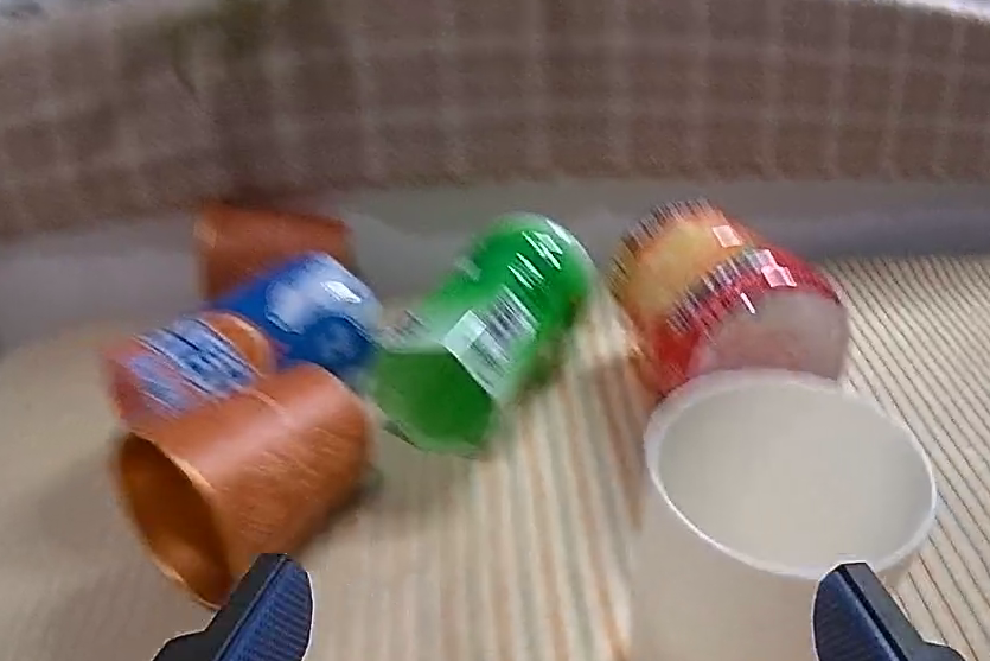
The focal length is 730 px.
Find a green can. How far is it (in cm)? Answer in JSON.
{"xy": [490, 332], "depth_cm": 29.9}
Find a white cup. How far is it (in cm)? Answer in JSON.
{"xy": [773, 476], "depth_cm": 20.8}
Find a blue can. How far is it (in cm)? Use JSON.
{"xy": [312, 305], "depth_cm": 31.1}
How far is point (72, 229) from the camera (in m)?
0.384
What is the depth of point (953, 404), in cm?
34.8
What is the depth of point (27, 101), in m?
0.331
